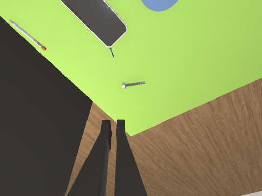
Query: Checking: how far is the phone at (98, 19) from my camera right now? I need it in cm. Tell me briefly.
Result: The phone at (98, 19) has a depth from the camera of 32.6 cm.
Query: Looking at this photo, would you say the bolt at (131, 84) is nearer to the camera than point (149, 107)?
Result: Yes.
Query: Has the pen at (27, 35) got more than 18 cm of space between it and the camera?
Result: Yes.
